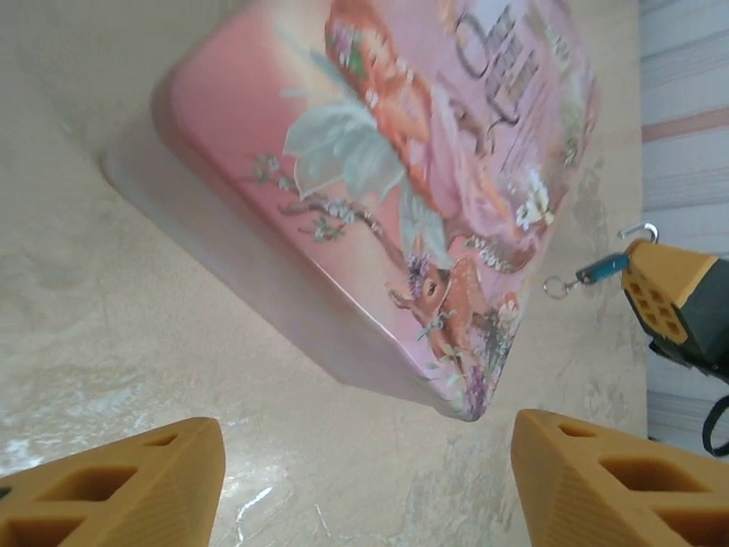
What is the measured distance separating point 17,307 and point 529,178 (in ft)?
0.757

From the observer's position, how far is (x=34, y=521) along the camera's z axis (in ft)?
0.191

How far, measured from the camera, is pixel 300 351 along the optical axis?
0.769 ft

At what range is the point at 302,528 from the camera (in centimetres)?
23.3

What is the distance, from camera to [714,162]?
62.6 cm

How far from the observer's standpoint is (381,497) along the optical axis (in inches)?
10.69

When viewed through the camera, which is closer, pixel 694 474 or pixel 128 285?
pixel 694 474

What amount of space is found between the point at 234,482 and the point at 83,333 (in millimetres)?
97

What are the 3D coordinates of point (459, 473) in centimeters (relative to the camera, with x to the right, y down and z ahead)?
(7.4, 15.0, 32.6)

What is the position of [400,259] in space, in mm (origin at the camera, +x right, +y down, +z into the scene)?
(15, -4, 162)

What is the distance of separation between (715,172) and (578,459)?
0.750 m

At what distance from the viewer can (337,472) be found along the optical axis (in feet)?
0.819

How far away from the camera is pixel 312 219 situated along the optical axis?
0.449ft

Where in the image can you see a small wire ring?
(555, 288)

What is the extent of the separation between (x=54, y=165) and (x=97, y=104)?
1.18 inches

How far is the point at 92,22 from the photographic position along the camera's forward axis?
0.172 metres

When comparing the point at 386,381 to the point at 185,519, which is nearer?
the point at 185,519

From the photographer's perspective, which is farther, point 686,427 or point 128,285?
point 686,427

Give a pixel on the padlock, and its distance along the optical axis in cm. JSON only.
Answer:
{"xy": [600, 270], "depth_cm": 27.6}
